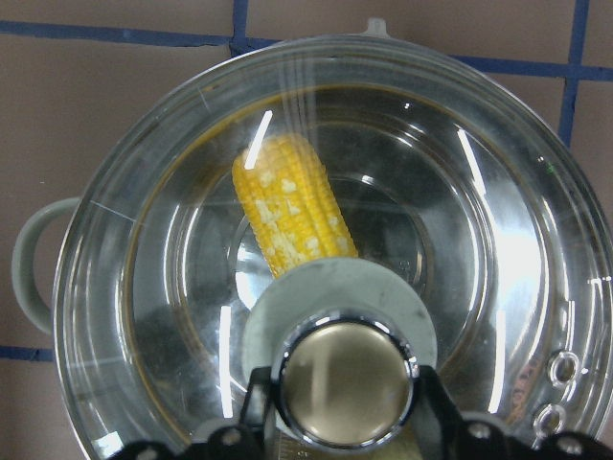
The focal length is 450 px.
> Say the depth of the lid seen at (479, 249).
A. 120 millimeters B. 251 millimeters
B.
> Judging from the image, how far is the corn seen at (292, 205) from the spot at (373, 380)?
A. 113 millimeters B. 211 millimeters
A.
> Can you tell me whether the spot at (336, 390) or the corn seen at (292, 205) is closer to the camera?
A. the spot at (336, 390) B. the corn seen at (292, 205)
A.
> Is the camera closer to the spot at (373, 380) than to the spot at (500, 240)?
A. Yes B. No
A.
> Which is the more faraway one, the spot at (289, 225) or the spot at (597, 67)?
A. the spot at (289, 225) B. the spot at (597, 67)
B.
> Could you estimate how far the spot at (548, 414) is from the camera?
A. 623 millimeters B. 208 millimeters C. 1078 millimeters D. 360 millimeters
B.
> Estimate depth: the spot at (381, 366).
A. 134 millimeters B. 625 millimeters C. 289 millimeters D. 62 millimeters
A.
